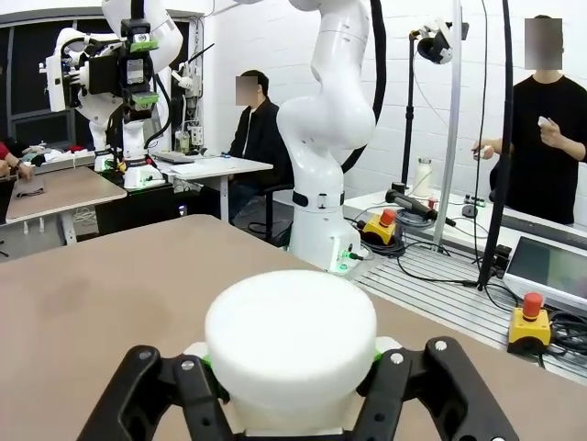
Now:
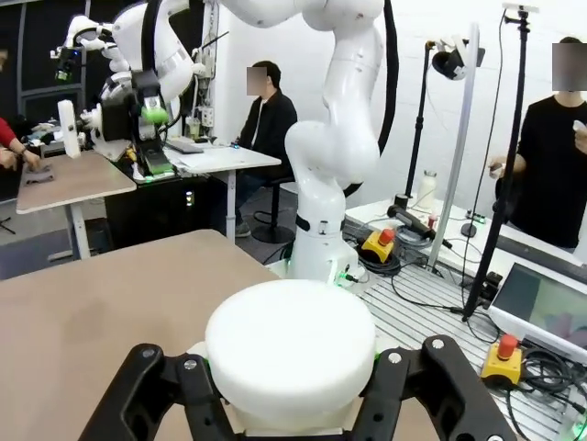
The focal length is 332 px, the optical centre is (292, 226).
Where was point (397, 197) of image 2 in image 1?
[394, 185]
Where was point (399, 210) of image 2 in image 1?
[397, 195]
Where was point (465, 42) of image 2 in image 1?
[448, 25]
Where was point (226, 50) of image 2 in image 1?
[212, 66]
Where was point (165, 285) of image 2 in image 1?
[155, 261]
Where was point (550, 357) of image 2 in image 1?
[575, 319]
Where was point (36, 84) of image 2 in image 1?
[25, 109]
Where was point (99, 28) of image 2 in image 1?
[87, 37]
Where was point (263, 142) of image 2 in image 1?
[254, 151]
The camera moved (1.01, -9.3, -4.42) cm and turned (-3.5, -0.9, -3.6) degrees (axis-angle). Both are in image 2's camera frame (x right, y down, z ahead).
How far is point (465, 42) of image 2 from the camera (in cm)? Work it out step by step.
In image 1: (448, 25)
Lens distortion: too large to triangulate
Estimated depth ≈ 93.4 cm
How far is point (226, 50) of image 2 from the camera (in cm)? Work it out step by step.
In image 1: (212, 66)
Lens distortion: too large to triangulate
Estimated depth ≈ 419.3 cm
